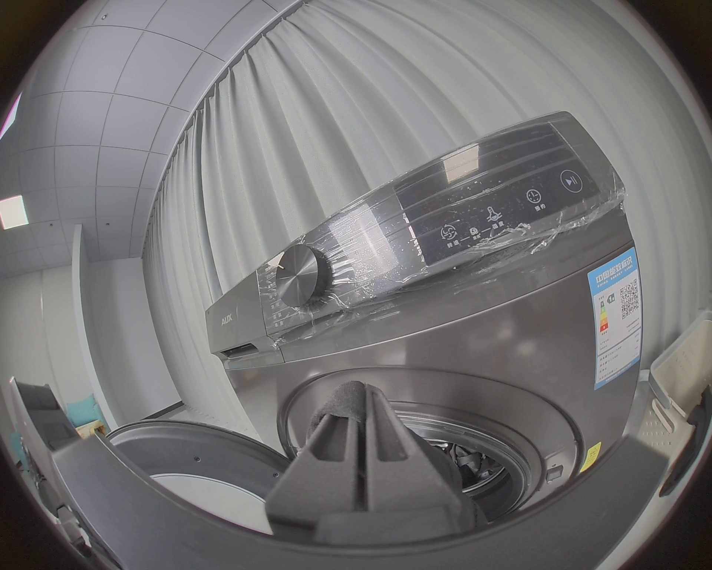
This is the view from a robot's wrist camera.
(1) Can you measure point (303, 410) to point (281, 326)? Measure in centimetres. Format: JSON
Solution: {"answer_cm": 13.8}
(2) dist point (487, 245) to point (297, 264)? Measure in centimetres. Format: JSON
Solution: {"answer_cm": 15.5}
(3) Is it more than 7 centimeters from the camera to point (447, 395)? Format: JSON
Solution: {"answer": true}
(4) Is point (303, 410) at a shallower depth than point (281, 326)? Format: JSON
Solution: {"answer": false}
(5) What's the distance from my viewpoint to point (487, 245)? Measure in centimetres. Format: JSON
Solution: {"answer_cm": 11.2}
